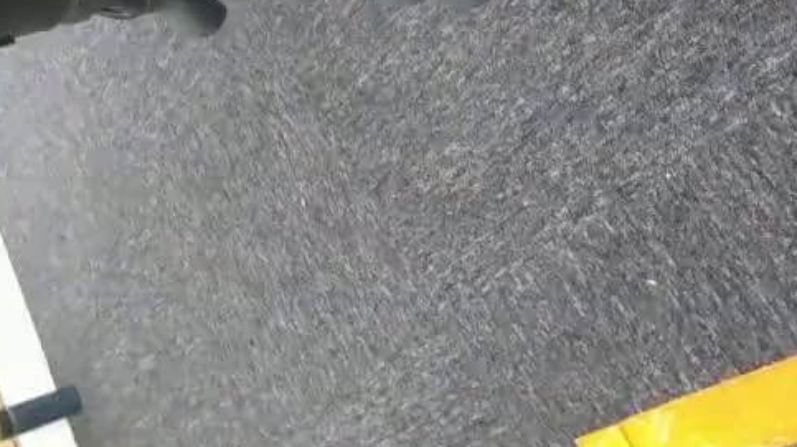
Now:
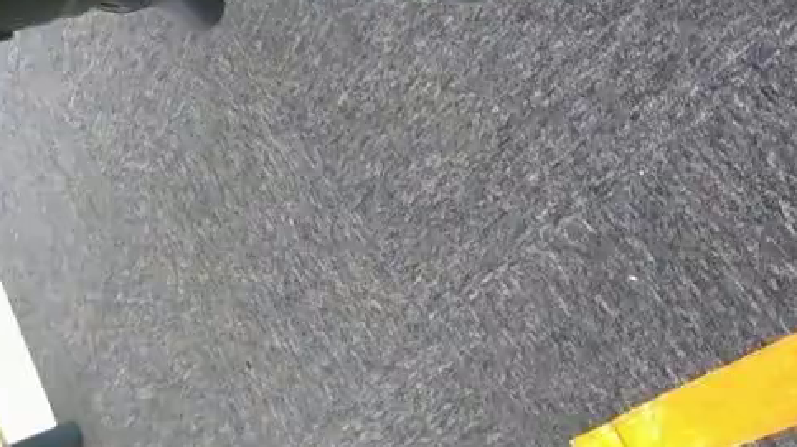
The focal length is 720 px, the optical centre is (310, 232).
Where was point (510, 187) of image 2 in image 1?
[531, 181]
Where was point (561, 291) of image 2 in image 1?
[577, 289]
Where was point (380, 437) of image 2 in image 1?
[382, 423]
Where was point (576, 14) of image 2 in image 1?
[611, 8]
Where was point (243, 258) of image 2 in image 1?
[251, 235]
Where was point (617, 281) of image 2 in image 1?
[636, 283]
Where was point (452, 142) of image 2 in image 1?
[473, 132]
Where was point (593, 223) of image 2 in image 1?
[614, 224]
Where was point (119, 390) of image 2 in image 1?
[120, 358]
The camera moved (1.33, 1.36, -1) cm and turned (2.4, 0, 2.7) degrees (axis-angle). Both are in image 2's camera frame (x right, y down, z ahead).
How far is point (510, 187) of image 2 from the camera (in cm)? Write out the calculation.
Match in image 1: (531, 181)
Lens distortion: small
Corrected for the turn = (531, 181) rotated by (-2.4, 0, -2.7) degrees = (529, 201)
Shift in x = 529 − 510 = 19 px
Pixels from centre = 529 − 310 = 219 px
Depth = (focal length × move right − pixels from centre × move ahead) / shift = (720 × 1.33 − 219 × (-1)) / 19 = (957.6 − (-219)) / 19 = 1176.6 / 19 = 61.9 cm
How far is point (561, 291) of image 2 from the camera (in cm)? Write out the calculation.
Match in image 1: (577, 289)
Lens distortion: small
Corrected for the turn = (577, 289) rotated by (-2.4, 0, -2.7) degrees = (581, 307)
Shift in x = 581 − 561 = 20 px
Pixels from centre = 581 − 310 = 271 px
Depth = (focal length × move right − pixels from centre × move ahead) / shift = (720 × 1.33 − 271 × (-1)) / 20 = (957.6 − (-271)) / 20 = 1228.6 / 20 = 61.4 cm
